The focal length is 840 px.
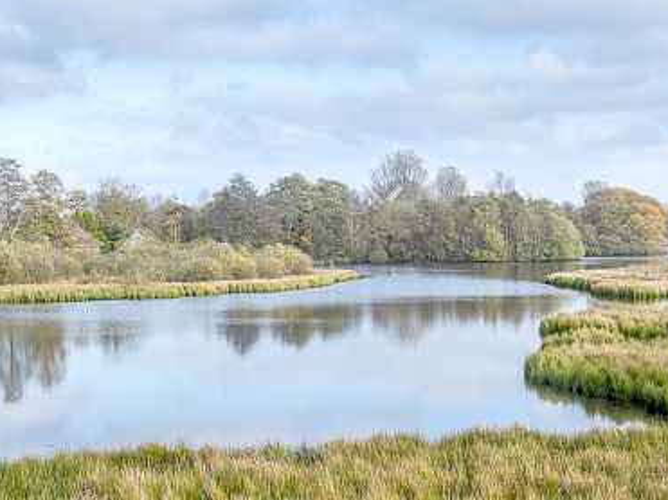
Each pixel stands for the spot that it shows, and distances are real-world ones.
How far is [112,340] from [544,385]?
12.1 m

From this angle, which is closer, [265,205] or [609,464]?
[609,464]

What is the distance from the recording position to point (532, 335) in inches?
873

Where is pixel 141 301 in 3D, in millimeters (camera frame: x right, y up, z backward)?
(-8320, -2207, -36636)

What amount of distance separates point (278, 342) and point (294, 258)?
3067 cm

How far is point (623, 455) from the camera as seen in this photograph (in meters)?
7.95

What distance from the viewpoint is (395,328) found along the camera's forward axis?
24.5 meters

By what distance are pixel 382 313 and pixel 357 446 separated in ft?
64.4

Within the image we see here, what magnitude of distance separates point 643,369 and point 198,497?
9391 mm

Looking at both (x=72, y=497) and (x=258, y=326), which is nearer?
(x=72, y=497)

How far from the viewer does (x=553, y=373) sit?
14999mm

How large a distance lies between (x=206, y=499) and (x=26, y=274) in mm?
39886

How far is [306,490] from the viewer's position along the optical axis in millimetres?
7150

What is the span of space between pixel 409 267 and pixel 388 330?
42.9m

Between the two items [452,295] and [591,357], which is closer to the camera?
[591,357]

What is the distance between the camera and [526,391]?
14.6 m

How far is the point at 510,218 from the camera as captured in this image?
72.2 metres

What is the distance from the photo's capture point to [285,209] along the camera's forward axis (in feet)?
228

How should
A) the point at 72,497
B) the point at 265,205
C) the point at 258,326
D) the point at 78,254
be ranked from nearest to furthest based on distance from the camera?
the point at 72,497
the point at 258,326
the point at 78,254
the point at 265,205

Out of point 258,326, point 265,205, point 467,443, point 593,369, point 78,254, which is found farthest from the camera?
point 265,205

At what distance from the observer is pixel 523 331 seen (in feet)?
75.6

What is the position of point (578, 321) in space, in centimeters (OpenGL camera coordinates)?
(606, -175, -2095)

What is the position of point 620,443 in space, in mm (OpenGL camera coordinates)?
(3025, -2039, -8991)
